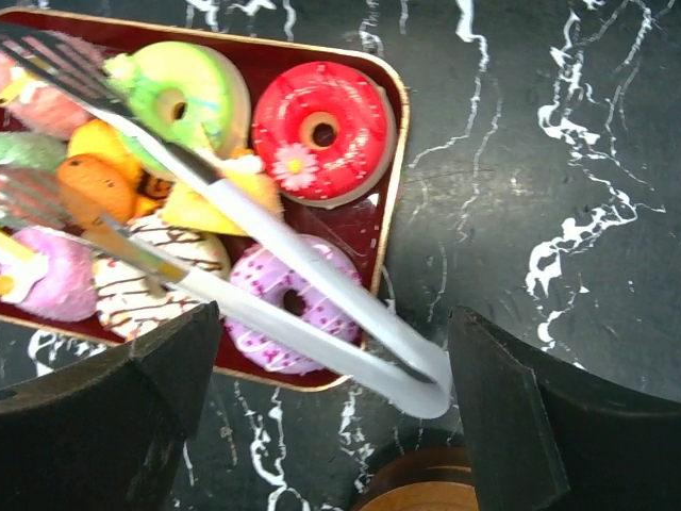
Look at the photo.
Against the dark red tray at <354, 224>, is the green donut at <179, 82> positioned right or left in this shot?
left
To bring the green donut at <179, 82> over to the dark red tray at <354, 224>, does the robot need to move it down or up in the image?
down
